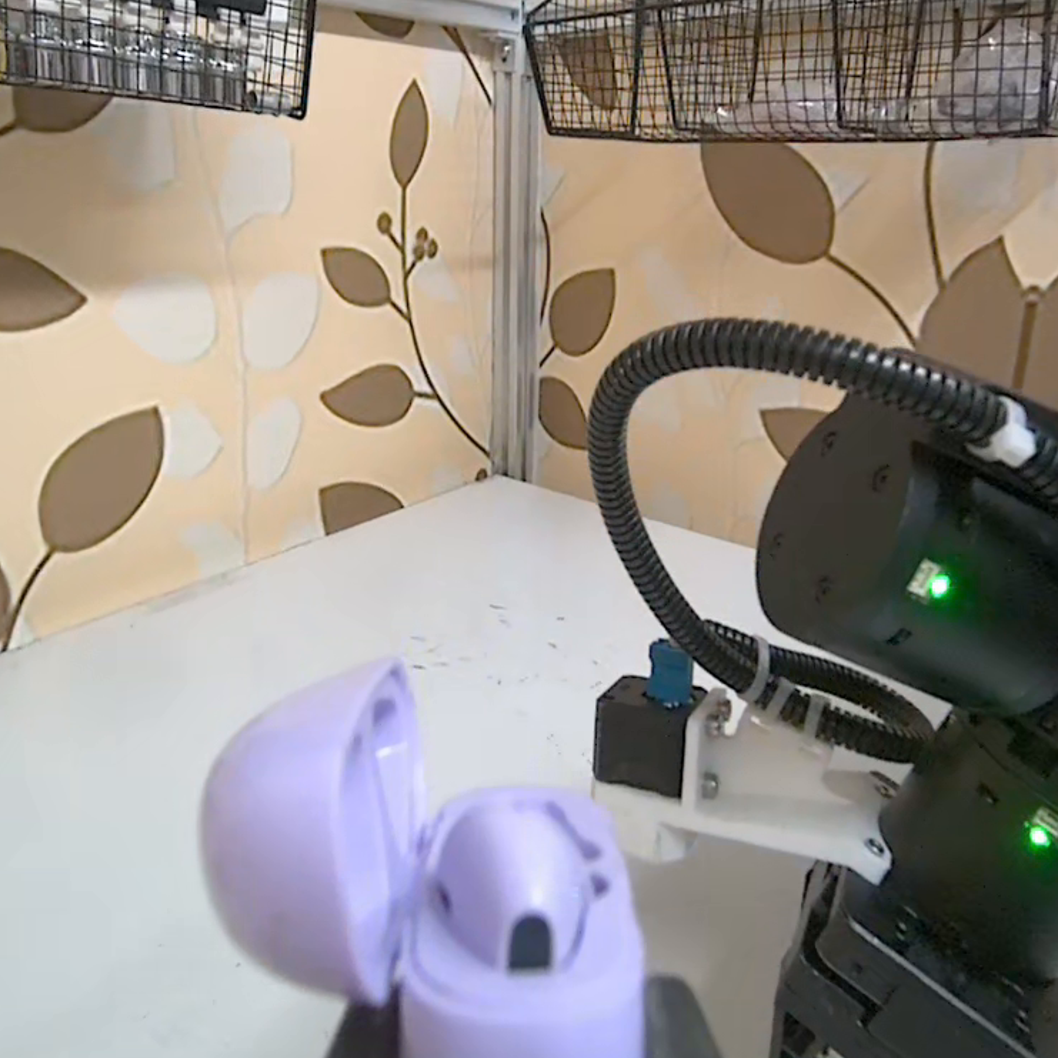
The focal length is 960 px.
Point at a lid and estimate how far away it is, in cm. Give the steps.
Location: (313, 791)
Opposite edges: (203, 806), (418, 836)
Size in the image = √((418 − 203)² + (836 − 806)²) = 217 px
Real size ≈ 1.9 cm
Depth = focal length × real size / size in the image = 960 × 1.9 / 217 = 8.4 cm
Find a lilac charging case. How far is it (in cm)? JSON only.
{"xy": [464, 910], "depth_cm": 8.1}
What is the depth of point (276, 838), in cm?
8.1
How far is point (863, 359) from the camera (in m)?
0.197
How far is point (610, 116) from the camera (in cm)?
81.4
